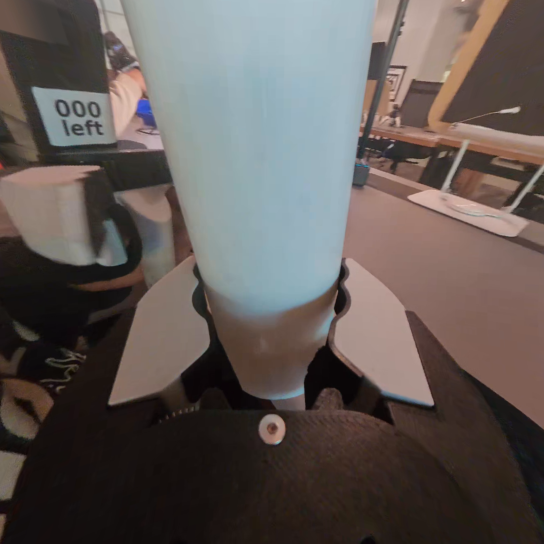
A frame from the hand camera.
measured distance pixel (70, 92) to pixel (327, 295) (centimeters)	19.0
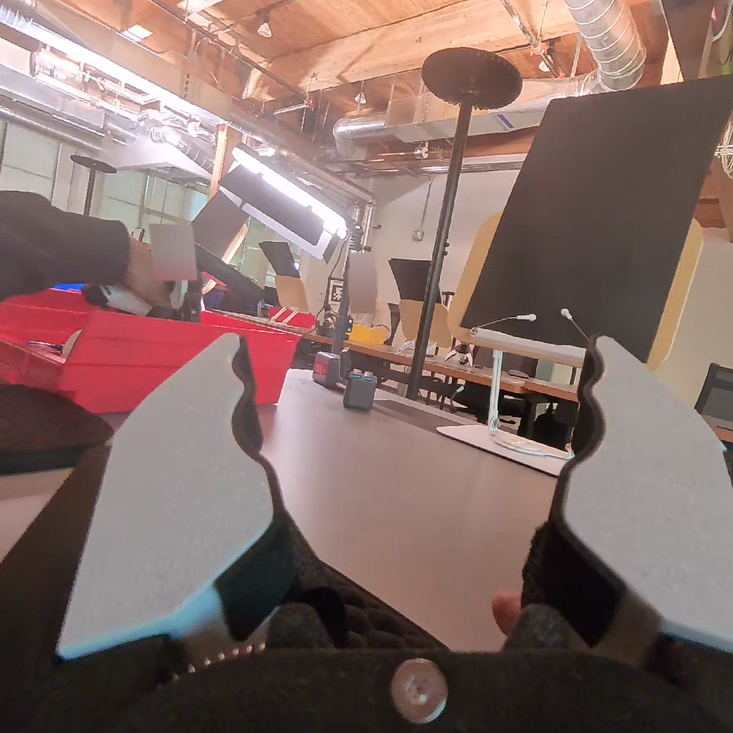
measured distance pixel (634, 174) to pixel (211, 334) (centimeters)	61.8
